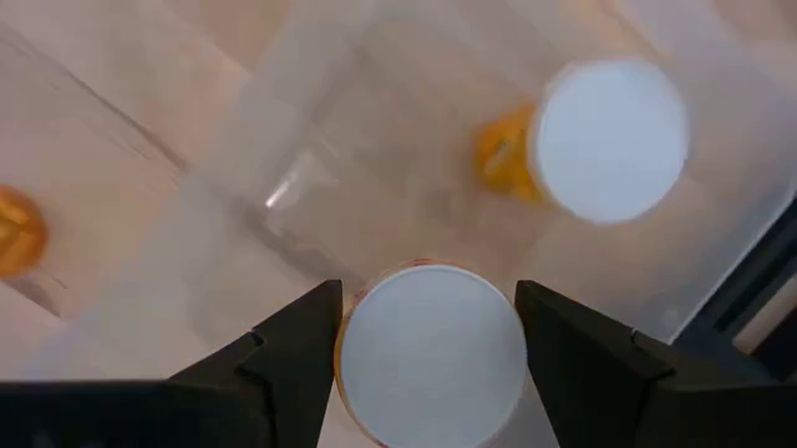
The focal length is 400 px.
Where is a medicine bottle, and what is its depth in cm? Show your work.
Location: (429, 355)
Endpoints: (336, 356), (526, 356)
Apparent size = 526 - 336 = 190 px
True size ~ 4.5 cm
Depth = focal length * true size / apparent size = 400 * 4.5 / 190 = 9.5 cm
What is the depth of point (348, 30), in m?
0.170
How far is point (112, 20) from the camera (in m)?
0.165
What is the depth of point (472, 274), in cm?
9.5
